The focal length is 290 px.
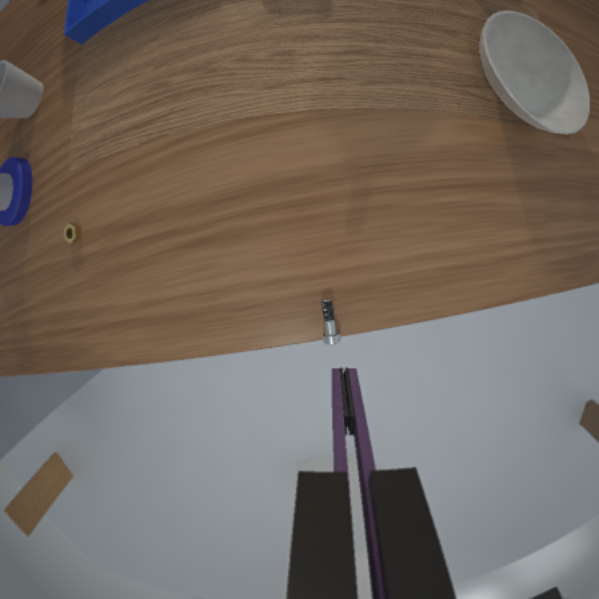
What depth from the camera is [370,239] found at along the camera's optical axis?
0.778 ft

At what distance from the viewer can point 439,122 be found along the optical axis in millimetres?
204

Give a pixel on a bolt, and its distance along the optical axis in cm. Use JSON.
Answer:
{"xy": [330, 326], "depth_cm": 24.6}

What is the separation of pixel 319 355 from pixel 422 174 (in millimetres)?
1110

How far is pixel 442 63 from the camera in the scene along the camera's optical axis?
0.612 ft

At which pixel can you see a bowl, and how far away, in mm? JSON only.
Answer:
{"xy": [534, 72], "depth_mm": 168}

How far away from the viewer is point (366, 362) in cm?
126.5

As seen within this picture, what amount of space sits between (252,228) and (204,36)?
20.7 cm

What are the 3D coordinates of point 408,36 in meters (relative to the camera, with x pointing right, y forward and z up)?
(0.094, 0.182, 0.246)

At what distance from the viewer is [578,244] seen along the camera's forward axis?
0.707 ft

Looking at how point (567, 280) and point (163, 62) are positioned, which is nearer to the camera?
point (163, 62)

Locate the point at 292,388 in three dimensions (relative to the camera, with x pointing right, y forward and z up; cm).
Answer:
(-3.5, 132.5, -41.5)

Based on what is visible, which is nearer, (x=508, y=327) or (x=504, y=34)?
(x=504, y=34)

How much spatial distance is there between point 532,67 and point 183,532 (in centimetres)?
302.5

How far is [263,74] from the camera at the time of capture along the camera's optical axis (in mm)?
205

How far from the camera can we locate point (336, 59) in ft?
0.64

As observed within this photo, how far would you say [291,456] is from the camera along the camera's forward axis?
1443mm

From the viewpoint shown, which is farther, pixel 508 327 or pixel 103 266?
pixel 508 327

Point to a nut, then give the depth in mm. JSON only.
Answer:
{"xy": [70, 232], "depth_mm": 250}

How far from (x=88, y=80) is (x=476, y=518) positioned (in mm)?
2930
